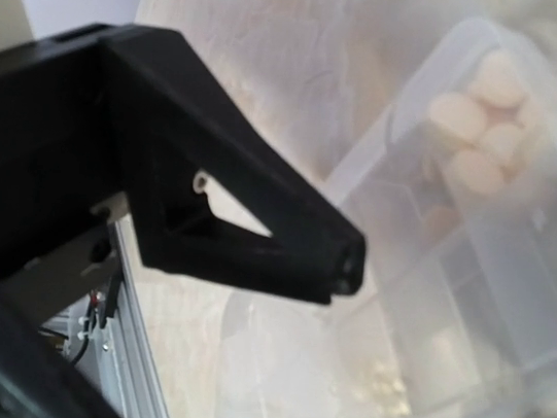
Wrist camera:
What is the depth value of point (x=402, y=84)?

Depth: 145 mm.

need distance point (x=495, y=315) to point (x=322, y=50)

Around 118 mm.

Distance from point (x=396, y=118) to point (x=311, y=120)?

Close to 49 mm.

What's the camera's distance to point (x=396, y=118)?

Point (x=396, y=118) sits about 146 mm away.

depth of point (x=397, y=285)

It's 137 mm away.

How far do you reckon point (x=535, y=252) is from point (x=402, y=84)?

Roughly 65 mm.

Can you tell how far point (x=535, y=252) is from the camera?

Around 100 mm.

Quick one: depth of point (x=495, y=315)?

Depth: 107 mm.

